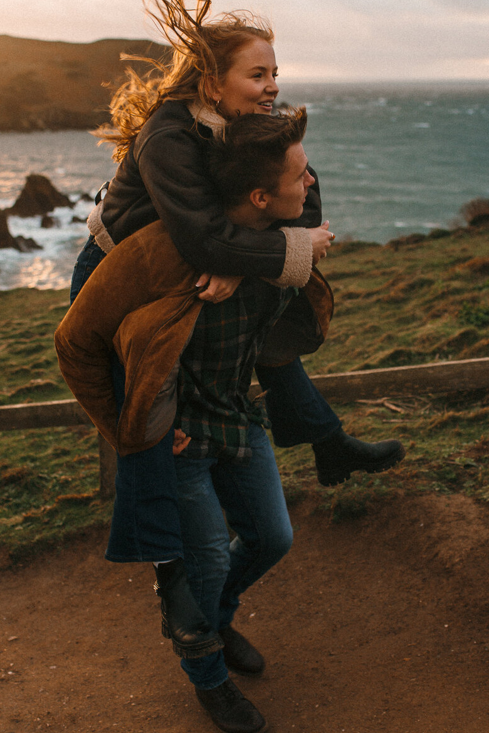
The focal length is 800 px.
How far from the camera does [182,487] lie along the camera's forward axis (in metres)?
2.91

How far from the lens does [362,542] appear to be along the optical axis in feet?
15.3

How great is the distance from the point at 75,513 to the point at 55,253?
85.2 ft

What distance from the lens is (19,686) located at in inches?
150

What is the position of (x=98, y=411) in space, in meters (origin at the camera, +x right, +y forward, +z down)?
(-0.52, 2.87, 0.16)

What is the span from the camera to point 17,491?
622cm

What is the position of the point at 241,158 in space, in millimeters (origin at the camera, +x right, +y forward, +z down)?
(-9, 2544, -677)

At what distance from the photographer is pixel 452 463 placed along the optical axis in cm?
510

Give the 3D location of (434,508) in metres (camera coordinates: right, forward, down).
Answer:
(1.09, 4.65, 0.81)

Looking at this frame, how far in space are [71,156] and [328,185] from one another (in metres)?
35.7

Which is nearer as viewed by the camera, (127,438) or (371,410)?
(127,438)

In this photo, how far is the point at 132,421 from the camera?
2675 mm

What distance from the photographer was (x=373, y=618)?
13.2ft

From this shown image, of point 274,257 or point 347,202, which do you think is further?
point 347,202

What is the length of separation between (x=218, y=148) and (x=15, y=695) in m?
2.67

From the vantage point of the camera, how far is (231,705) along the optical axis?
10.7ft

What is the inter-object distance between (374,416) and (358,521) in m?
1.55

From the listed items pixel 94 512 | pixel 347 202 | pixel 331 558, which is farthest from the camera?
pixel 347 202

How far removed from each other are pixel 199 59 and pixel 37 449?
525 cm

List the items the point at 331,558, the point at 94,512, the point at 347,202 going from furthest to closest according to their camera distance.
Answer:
the point at 347,202 → the point at 94,512 → the point at 331,558

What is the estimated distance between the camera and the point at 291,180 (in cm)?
260

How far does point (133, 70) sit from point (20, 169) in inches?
2599

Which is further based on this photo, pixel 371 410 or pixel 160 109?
pixel 371 410
